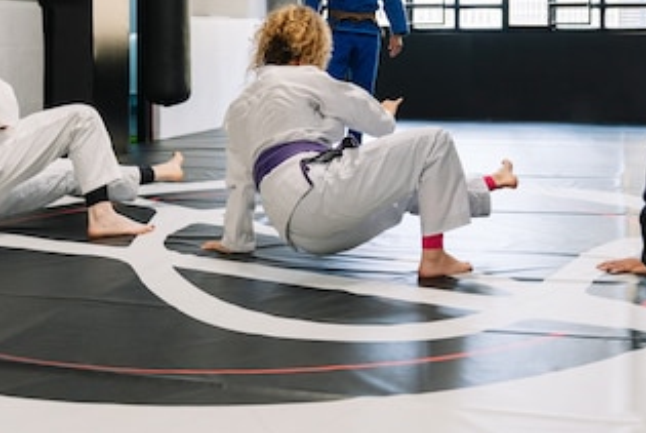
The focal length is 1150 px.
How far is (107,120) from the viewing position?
8.05m

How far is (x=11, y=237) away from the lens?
14.8ft

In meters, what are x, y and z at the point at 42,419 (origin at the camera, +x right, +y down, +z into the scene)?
(-0.56, 0.40, 2.30)

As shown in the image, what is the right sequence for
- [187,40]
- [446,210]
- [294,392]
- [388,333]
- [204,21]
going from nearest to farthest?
[294,392], [388,333], [446,210], [187,40], [204,21]

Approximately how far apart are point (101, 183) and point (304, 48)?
1.17 metres

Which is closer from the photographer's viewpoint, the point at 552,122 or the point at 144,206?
the point at 144,206

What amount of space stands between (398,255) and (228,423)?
6.46ft

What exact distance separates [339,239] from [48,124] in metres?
1.37

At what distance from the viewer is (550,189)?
6081 mm

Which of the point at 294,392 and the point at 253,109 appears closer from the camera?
the point at 294,392

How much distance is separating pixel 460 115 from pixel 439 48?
79 cm

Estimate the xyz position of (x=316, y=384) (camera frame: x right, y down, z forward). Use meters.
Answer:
(-0.01, 0.37, 2.54)

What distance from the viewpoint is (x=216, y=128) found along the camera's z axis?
10769 mm

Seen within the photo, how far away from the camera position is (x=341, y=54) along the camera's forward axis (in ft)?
23.4

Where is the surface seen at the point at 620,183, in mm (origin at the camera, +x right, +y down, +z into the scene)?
(1664, -184, 6417)

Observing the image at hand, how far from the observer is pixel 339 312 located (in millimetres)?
3243

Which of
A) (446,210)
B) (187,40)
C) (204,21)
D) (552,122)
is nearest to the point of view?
(446,210)

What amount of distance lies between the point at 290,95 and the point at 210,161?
389 cm

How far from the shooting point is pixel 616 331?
9.84 ft

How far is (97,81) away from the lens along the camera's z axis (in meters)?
7.84

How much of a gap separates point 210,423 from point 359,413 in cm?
30

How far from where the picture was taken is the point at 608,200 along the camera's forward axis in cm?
568

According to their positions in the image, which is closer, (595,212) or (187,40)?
(595,212)
